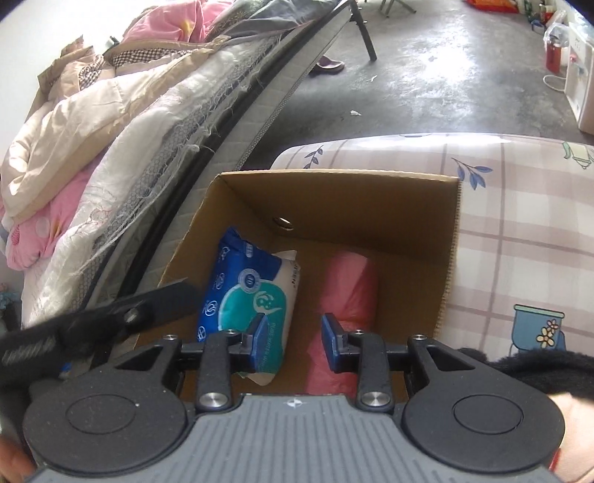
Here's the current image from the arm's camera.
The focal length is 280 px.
* **the cardboard box located at [334, 208] distance to camera:** 23 centimeters
* **range the point at [193, 78] to the cardboard box located at [334, 208]:** 44 centimeters
* **closer to camera (the heaped bed located at [111, 123] vs the tabletop located at [520, 230]):** the tabletop
* **shallower of the point at [416, 41] and the point at [90, 167]:** the point at [90, 167]
* **the point at [410, 314] depth:** 23 centimeters
* **depth of the point at [368, 375]:** 7 centimeters
* **camera-to-point at [193, 78] distance:** 44 centimeters
